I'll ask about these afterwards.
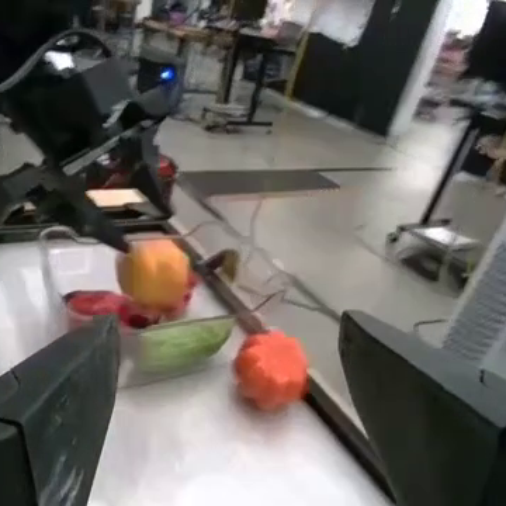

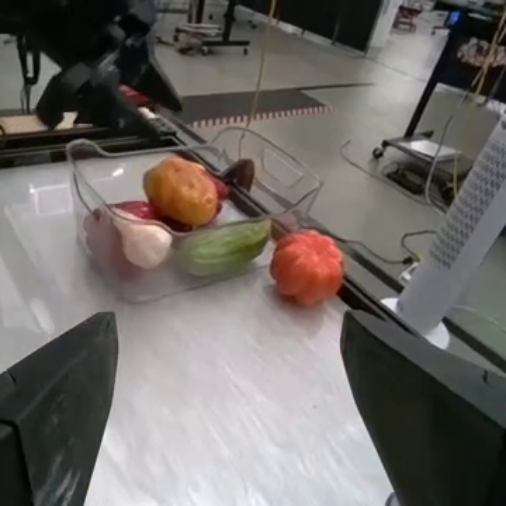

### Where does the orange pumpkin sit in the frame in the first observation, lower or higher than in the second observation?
Lower.

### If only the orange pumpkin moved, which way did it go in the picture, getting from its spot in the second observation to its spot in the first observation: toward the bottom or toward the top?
Toward the bottom.

